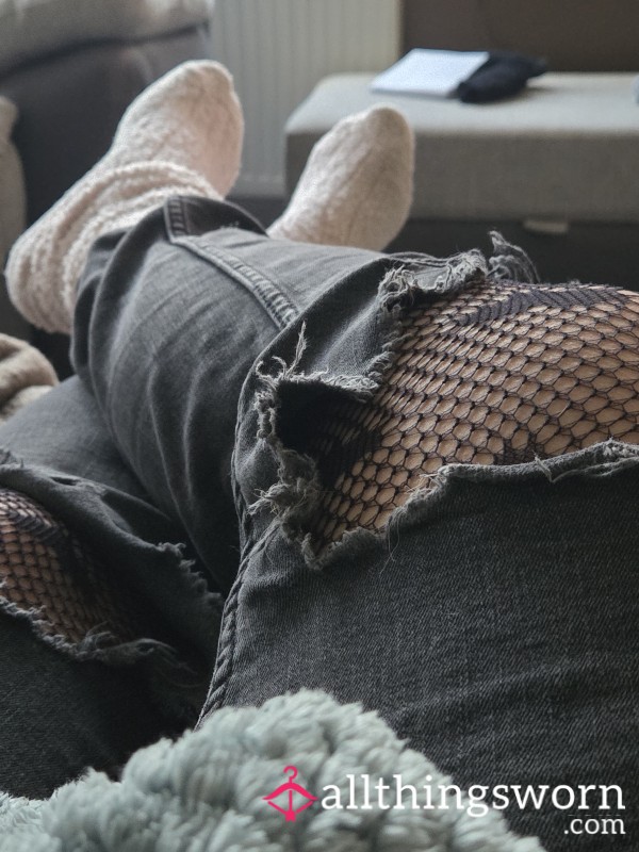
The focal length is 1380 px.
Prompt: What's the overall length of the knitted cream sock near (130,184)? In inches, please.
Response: Somewhere around 9.6 inches.

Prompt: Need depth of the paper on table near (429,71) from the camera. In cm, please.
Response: Approximately 178.9 centimeters.

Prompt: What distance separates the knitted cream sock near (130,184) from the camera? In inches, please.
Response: Approximately 40.5 inches.

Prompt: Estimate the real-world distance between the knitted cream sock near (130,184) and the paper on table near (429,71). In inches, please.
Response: That's roughly 33.8 inches.

